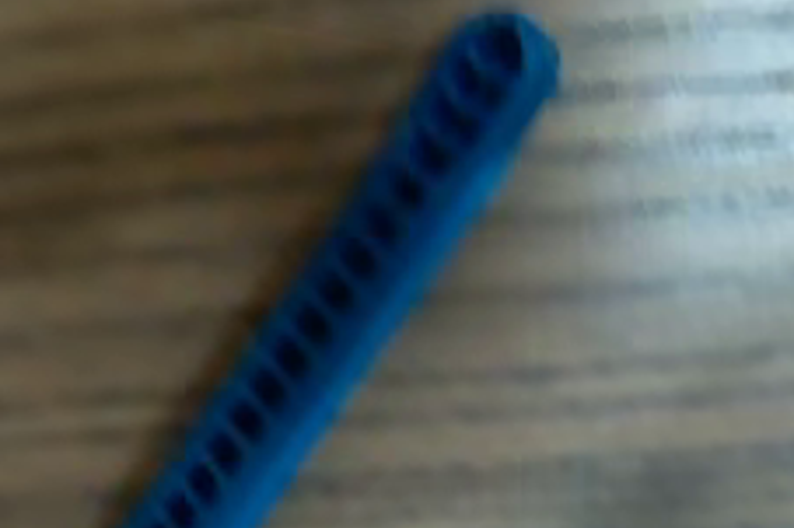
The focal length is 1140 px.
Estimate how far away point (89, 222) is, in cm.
13.6
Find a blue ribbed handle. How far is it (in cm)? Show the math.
Location: (452, 145)
Edge pixels: (225, 384), (312, 443)
Size in pixels = sqrt((312 - 225)^2 + (443 - 384)^2) = 105 px
True size ≈ 1.2 cm
Depth = focal length * true size / size in pixels = 1140 * 1.2 / 105 = 13.0 cm
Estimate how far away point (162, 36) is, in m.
0.132
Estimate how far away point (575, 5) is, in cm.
12.6
